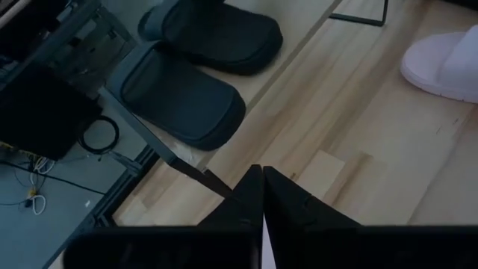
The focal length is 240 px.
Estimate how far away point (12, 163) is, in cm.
218.9
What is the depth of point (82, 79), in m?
2.392
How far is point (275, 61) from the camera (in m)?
0.279
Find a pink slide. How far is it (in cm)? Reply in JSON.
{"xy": [441, 59], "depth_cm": 34.1}
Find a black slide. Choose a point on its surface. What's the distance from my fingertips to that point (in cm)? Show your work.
Where the fingertips would meet: at (263, 179), depth ≈ 11.0 cm
Black slide: at (183, 100), depth ≈ 26.1 cm
Ahead = object depth - fingertip depth = 26.1 - 11.0 = 15.1 cm
Right of the fingertips ≈ -7.2 cm
Down from the fingertips ≈ -5.8 cm
Distance = sqrt(ahead^2 + right^2 + down^2) = sqrt(15.1^2 + (-7.2)^2 + (-5.8)^2) = 17.7 cm
